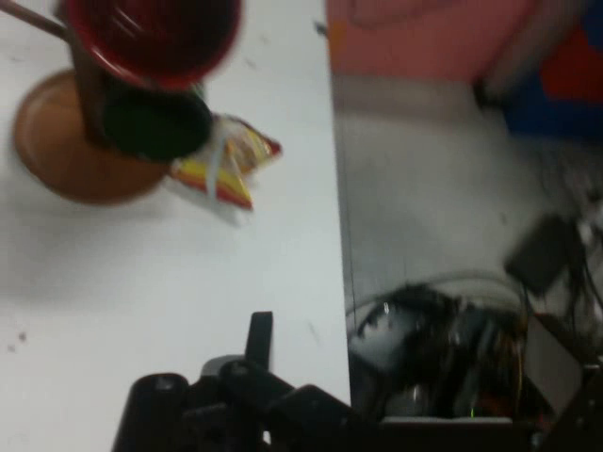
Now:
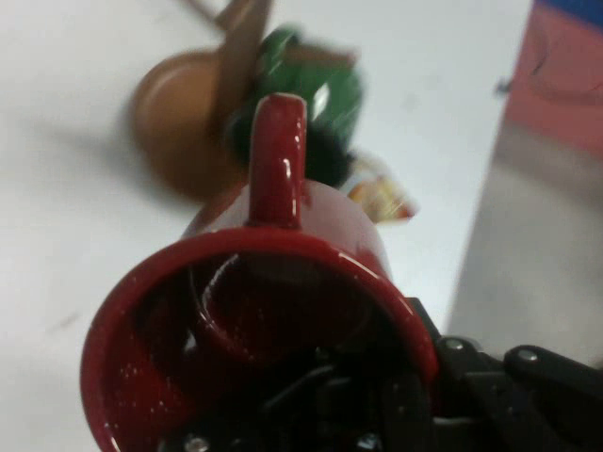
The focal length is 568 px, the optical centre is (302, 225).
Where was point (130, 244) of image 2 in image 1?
[54, 250]
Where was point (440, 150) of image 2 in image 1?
[290, 94]
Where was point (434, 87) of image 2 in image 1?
[268, 47]
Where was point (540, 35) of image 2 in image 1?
out of view
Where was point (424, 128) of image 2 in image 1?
[271, 82]
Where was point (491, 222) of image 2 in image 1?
[378, 164]
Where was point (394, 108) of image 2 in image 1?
[241, 73]
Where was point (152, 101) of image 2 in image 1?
[29, 128]
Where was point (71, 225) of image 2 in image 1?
out of view
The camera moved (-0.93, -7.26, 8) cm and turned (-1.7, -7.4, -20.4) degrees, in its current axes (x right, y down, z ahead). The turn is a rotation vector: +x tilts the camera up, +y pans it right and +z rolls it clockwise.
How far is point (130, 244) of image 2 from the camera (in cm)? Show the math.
Same point in image 1: (54, 250)
Lens distortion: small
Without the rotation = (54, 250) rotated by (1.7, 7.4, 20.4) degrees = (145, 161)
Parallax in y = 161 − 244 = -83 px
Pixels from centre = 161 − 225 = -64 px
Depth = (focal length × move down − pixels from centre × move ahead) ÷ parallax = (568 × (-7.26) − (-64) × 8) ÷ (-83) = (-4123.68 − (-512)) ÷ (-83) = -3611.68 ÷ (-83) = 43.5 cm
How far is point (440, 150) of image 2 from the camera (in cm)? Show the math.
Same point in image 1: (290, 94)
Lens distortion: small
Without the rotation = (290, 94) rotated by (1.7, 7.4, 20.4) degrees = (413, 92)
Parallax in y = 92 − 150 = -58 px
Pixels from centre = 92 − 225 = -133 px
Depth = (focal length × move down − pixels from centre × move ahead) ÷ parallax = (568 × (-7.26) − (-133) × 8) ÷ (-58) = (-4123.68 − (-1064)) ÷ (-58) = -3059.68 ÷ (-58) = 52.8 cm
